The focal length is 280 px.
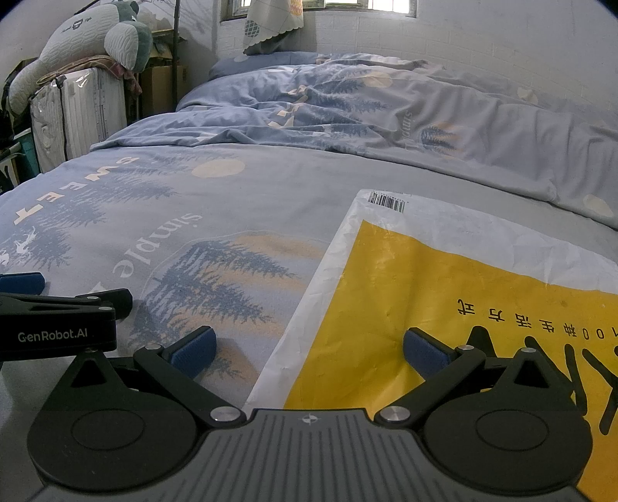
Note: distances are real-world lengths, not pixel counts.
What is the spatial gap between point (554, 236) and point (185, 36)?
1.738 meters

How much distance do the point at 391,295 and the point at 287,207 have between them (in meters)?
0.153

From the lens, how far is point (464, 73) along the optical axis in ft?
2.486

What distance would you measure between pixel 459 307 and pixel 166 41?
1595 mm

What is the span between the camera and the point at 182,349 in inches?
3.78

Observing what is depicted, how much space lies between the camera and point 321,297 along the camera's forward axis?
0.158 m

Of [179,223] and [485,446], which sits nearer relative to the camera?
[485,446]

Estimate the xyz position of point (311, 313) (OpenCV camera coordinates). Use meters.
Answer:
(0.001, 0.027, 0.150)

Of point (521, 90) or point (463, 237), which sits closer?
point (463, 237)

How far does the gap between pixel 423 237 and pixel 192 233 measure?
0.635ft

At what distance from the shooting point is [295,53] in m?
0.998

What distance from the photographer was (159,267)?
0.194m

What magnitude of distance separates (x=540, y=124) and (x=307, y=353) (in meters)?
0.873

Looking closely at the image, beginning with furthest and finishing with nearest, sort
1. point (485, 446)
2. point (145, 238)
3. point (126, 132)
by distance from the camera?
point (126, 132)
point (145, 238)
point (485, 446)

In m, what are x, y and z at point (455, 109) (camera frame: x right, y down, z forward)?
(0.379, -0.396, 0.605)

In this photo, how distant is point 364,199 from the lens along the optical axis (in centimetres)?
24.9

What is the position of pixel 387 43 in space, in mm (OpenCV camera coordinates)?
(326, -914, 923)

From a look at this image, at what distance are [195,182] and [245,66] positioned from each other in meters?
1.007

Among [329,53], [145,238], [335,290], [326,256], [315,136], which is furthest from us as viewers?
[329,53]

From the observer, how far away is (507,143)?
1.793 feet

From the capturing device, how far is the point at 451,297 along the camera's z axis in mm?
179

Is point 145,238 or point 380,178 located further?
point 380,178

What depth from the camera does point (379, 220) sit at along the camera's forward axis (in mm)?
228
